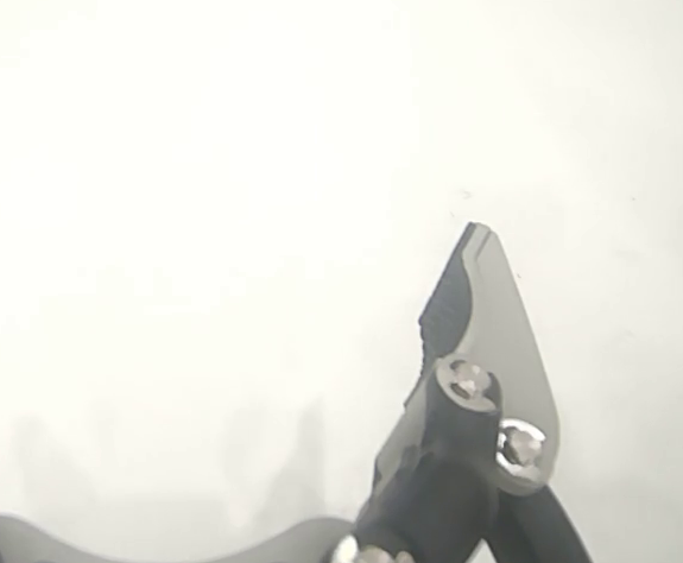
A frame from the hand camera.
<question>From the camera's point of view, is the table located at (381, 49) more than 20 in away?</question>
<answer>Nope.</answer>
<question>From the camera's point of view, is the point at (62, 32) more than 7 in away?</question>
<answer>Yep.</answer>
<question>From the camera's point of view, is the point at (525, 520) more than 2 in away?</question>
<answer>Yep.</answer>
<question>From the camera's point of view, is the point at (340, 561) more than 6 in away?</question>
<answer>Nope.</answer>
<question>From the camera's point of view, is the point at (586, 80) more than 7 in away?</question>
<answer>Yep.</answer>
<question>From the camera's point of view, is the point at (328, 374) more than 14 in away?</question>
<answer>Nope.</answer>
